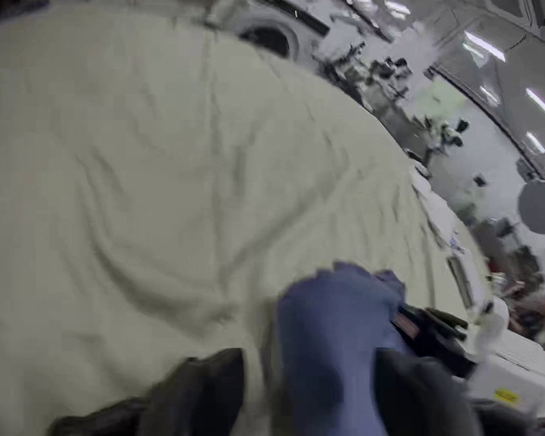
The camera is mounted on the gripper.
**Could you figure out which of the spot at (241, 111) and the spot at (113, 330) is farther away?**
The spot at (241, 111), I'd say.

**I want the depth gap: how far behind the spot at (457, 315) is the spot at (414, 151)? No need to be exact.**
by 3746 mm

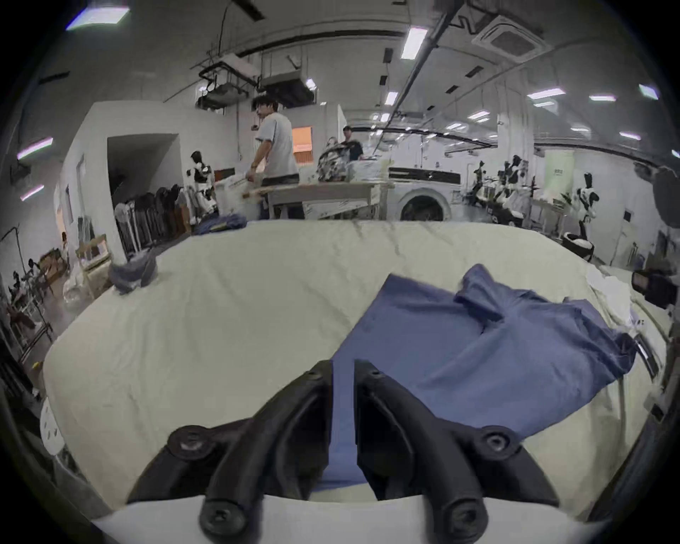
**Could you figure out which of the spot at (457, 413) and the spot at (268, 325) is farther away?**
The spot at (268, 325), I'd say.

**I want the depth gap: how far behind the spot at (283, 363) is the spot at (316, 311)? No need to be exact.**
by 94 mm

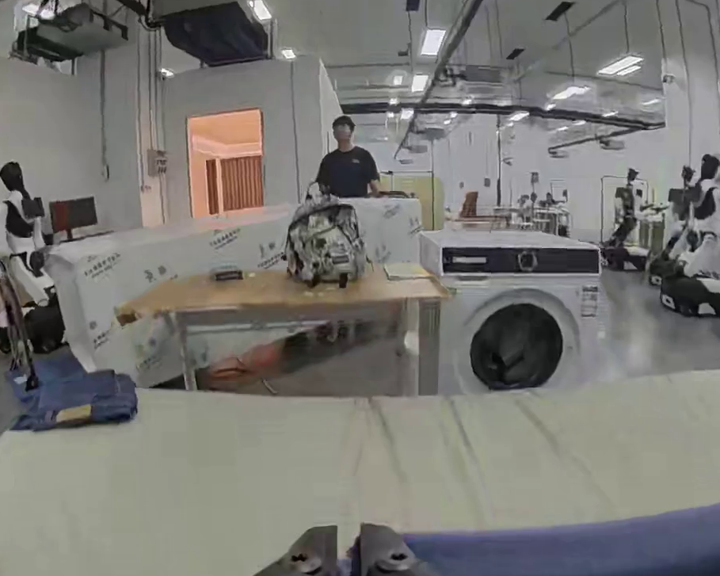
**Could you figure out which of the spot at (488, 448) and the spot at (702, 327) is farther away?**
The spot at (702, 327), I'd say.

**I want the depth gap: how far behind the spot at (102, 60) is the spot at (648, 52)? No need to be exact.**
by 804 mm

